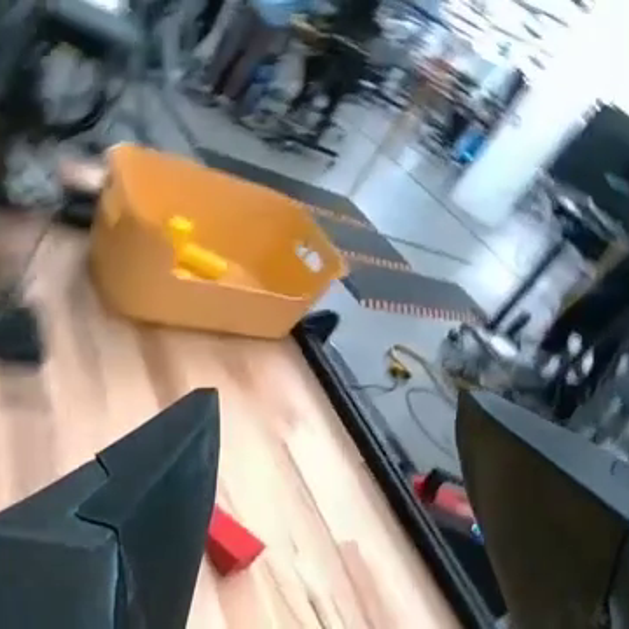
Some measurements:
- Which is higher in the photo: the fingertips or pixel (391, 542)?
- the fingertips
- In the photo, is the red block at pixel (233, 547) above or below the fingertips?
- below
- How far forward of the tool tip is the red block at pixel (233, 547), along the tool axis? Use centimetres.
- 23.5 centimetres
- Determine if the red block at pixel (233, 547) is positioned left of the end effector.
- yes
